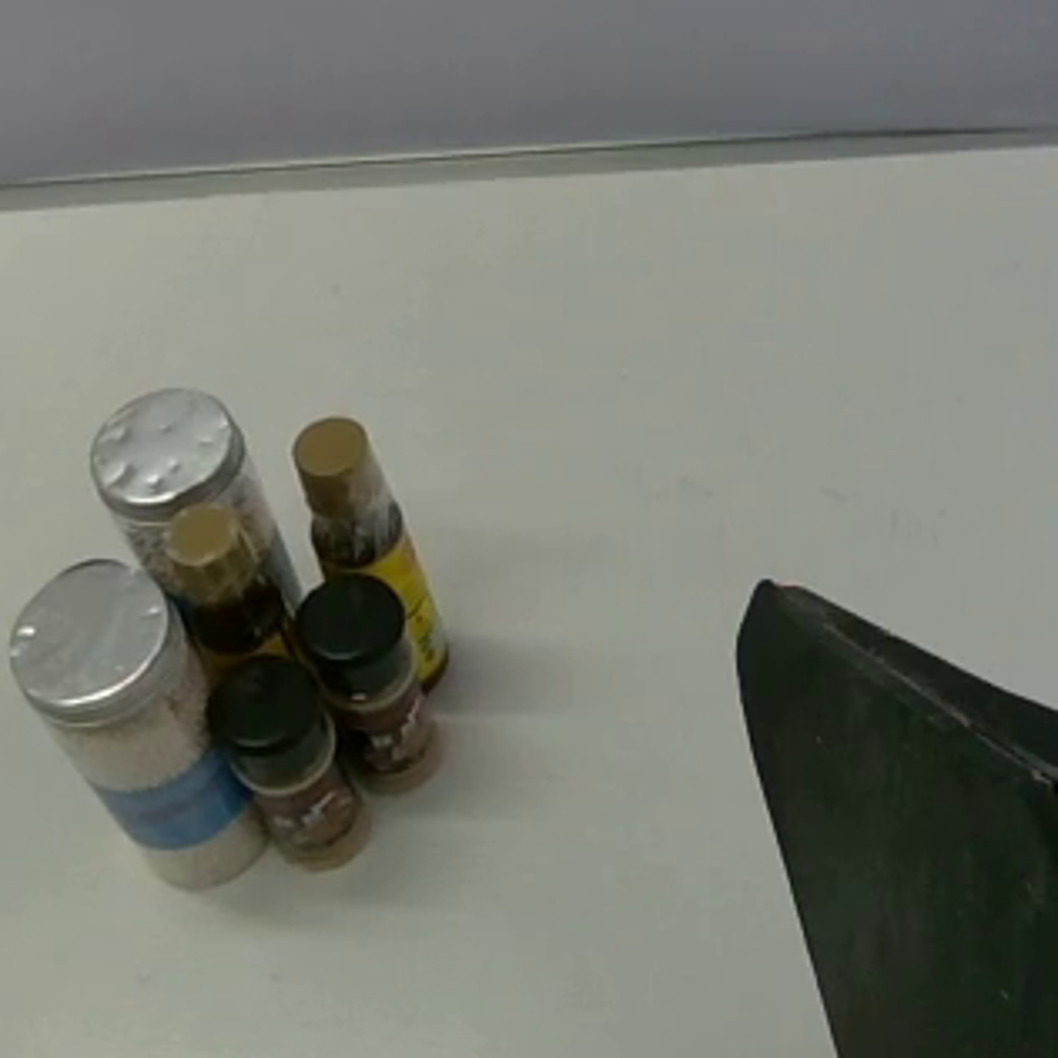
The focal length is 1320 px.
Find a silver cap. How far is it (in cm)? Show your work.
Position in the image: (98, 644)
Endpoints: (17, 683), (170, 606)
Size in the image = sqrt((170 - 17)^2 + (683 - 606)^2) = 171 px
Real size ≈ 5.7 cm
Depth = focal length * real size / size in the image = 1320 * 5.7 / 171 = 44.0 cm
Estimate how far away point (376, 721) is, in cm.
50.5
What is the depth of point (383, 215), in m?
0.800
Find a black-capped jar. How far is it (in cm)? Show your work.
Position in the image: (269, 721)
Endpoints: (247, 785), (333, 742)
Size in the image = sqrt((333 - 247)^2 + (785 - 742)^2) = 96 px
Real size ≈ 3.5 cm
Depth = focal length * real size / size in the image = 1320 * 3.5 / 96 = 48.1 cm
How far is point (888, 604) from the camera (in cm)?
55.8
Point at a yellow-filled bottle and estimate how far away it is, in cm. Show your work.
Position in the image: (359, 530)
Endpoints: (327, 573), (411, 539)
Size in the image = sqrt((411 - 327)^2 + (573 - 539)^2) = 91 px
Real size ≈ 3.5 cm
Depth = focal length * real size / size in the image = 1320 * 3.5 / 91 = 50.8 cm
